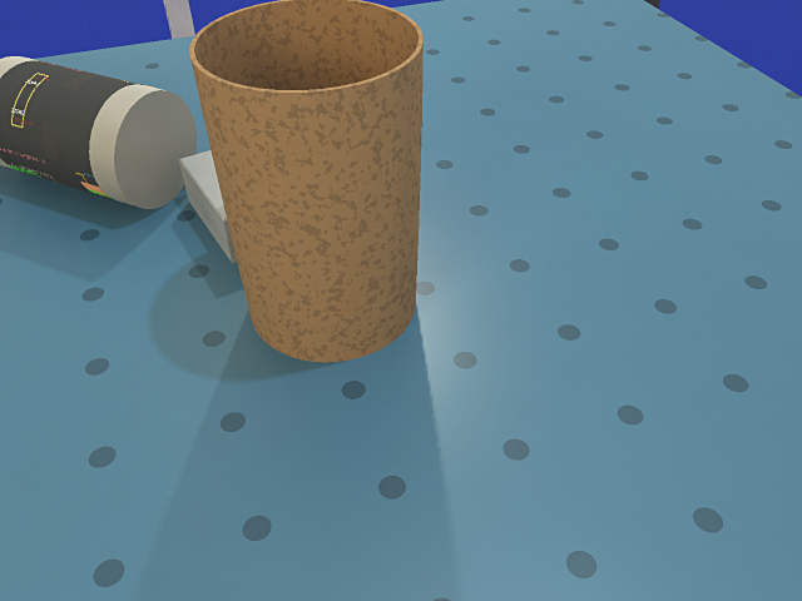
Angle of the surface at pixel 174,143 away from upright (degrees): 0 deg
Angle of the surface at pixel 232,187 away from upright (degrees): 1 deg
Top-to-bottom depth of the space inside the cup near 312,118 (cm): 11.3 cm
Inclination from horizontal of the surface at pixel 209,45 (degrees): 89 deg
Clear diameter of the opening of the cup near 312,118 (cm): 7.4 cm
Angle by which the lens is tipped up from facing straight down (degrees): 48 deg
